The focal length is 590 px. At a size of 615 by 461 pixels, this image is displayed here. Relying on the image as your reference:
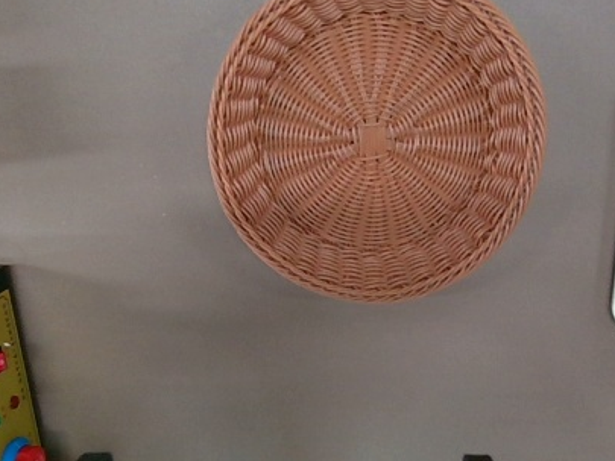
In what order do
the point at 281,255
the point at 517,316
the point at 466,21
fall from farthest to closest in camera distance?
the point at 517,316 → the point at 281,255 → the point at 466,21

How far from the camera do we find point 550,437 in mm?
637

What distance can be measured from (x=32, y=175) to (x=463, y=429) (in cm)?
53.0

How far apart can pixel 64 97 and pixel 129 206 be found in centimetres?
11.7

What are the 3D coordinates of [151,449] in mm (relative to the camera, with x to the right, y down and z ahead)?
(-181, 255, 674)

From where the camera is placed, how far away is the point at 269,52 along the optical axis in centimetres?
52.5

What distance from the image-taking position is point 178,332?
0.635 meters

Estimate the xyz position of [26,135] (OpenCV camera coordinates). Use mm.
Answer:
(-272, -91, 592)

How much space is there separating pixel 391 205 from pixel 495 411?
267 millimetres

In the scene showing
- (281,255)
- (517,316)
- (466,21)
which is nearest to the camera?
(466,21)

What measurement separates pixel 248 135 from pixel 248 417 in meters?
0.316

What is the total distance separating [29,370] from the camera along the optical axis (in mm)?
657

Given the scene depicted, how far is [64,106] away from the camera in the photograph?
582 mm

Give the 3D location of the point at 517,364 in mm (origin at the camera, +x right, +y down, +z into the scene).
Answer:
(227, 145, 617)

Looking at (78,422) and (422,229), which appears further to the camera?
(78,422)

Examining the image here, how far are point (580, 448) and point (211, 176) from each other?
506mm

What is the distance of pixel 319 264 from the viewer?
570mm

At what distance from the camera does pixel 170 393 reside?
2.145ft

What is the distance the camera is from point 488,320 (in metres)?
0.607

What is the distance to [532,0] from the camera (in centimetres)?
52.9

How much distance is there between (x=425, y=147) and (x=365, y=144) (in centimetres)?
5.7

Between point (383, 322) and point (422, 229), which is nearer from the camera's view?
point (422, 229)

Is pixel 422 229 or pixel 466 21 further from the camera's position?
pixel 422 229
